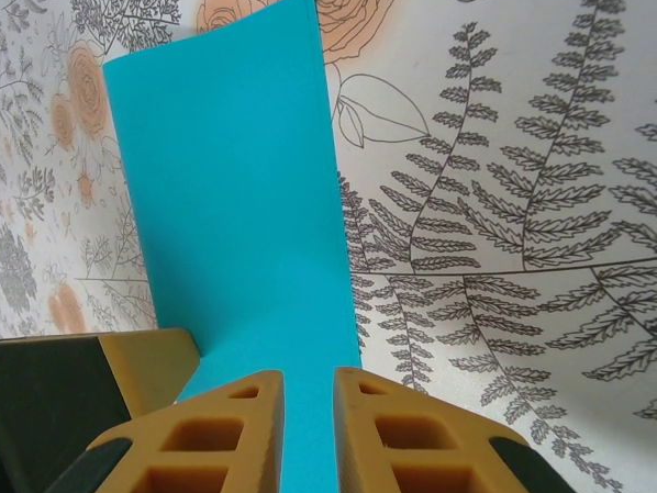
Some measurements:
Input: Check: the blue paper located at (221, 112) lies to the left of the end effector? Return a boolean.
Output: true
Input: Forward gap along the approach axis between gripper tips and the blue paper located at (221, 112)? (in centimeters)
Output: 6.8 cm
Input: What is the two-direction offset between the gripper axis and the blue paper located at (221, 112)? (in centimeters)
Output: left by 2.7 cm and up by 4.6 cm
